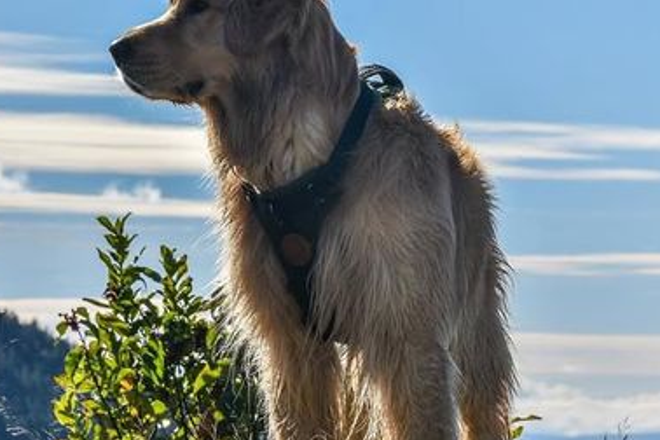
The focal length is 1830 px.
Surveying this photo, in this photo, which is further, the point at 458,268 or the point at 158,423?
the point at 158,423

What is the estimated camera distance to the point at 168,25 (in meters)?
7.65

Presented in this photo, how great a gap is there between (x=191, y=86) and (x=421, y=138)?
3.36ft

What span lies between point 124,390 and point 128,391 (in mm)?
41

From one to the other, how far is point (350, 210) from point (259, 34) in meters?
0.83

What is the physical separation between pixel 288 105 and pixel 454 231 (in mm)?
961

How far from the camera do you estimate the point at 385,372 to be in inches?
304

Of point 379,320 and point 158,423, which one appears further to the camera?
point 158,423

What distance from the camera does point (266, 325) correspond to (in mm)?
8145

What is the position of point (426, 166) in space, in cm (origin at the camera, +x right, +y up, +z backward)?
(41, 23, -783)

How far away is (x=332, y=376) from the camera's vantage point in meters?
8.23

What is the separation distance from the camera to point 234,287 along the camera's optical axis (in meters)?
8.23

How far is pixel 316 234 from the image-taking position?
7.82m

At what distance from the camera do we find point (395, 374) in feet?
25.2

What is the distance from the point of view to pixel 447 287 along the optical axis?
7.79m

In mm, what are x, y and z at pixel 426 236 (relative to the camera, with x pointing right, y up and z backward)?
(406, -69, -7673)

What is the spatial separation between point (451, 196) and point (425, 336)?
0.84 m

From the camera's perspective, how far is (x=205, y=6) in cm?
765

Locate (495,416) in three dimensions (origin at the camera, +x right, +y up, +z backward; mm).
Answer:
(782, -931, -8695)

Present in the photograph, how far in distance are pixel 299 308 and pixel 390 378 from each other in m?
0.61
